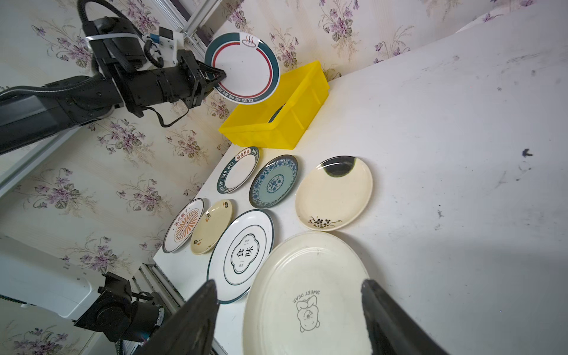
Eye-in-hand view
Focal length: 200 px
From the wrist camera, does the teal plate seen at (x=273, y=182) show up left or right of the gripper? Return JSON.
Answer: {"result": "left"}
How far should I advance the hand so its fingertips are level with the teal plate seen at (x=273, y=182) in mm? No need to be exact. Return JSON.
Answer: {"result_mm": 382}
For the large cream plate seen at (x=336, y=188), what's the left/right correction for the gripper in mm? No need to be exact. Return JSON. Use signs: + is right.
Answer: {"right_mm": 95}
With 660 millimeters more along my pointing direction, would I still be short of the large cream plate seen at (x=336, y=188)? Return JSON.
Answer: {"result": false}
